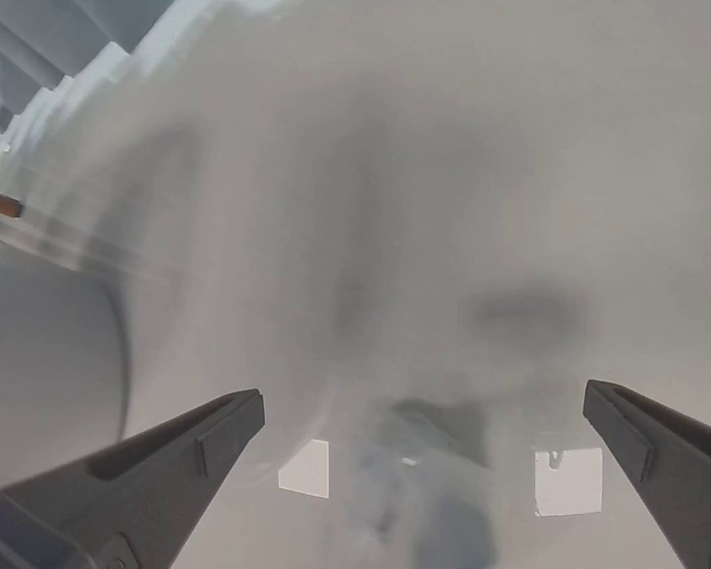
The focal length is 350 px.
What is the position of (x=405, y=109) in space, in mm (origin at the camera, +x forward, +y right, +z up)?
(195, 28, 106)

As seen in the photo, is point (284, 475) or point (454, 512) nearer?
point (454, 512)

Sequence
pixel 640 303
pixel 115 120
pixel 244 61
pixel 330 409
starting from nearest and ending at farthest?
pixel 640 303, pixel 330 409, pixel 244 61, pixel 115 120

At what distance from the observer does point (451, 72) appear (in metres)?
0.19

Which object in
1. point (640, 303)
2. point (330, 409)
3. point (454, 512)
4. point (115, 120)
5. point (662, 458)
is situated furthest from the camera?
point (115, 120)

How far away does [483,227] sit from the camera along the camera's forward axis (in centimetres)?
16.3

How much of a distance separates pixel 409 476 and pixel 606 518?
9.2 cm

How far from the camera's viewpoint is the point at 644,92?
132 millimetres

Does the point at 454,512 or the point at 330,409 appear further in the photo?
the point at 330,409

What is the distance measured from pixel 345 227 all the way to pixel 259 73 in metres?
0.18

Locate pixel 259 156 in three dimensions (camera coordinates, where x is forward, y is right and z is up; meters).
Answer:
(0.239, -0.071, 0.088)

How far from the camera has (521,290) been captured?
0.15 m

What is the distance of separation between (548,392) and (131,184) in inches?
14.62

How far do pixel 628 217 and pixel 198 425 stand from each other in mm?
184

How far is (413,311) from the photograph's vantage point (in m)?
0.17

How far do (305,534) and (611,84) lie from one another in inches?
11.87

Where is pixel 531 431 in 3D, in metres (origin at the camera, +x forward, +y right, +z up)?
(0.138, 0.074, -0.067)

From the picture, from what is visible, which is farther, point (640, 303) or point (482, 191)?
point (482, 191)

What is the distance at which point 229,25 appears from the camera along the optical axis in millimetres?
307

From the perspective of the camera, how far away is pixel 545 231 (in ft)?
0.49

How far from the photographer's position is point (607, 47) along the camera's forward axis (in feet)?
0.47

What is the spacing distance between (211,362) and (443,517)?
158 millimetres

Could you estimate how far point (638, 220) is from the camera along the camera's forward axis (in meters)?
0.13
